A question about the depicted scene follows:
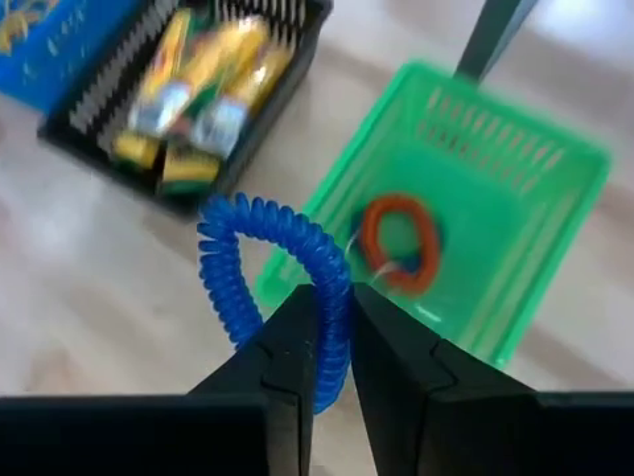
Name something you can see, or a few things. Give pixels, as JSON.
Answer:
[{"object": "blue ring", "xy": [278, 283]}]

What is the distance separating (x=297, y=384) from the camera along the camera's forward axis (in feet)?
0.21

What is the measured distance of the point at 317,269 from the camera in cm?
10.2

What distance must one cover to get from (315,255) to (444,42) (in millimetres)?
253

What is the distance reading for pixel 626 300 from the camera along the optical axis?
0.809 ft

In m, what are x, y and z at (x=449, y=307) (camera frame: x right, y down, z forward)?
(0.075, 0.039, 0.249)

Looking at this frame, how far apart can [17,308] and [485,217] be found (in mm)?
296

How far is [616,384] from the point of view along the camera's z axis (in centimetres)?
23.6

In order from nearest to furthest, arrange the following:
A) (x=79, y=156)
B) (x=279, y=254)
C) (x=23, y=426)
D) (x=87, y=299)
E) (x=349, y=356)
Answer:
(x=23, y=426)
(x=349, y=356)
(x=279, y=254)
(x=79, y=156)
(x=87, y=299)

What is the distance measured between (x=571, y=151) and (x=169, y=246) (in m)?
0.23

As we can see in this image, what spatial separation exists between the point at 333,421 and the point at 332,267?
0.17m

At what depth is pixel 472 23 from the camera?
298 millimetres

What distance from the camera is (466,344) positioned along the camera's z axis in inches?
9.29

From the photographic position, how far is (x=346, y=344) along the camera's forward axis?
0.10 m

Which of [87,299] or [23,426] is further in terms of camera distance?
[87,299]

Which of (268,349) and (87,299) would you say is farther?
(87,299)

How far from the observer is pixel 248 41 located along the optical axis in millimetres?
251

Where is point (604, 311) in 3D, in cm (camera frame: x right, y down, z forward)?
(16.0, 4.1, 24.6)
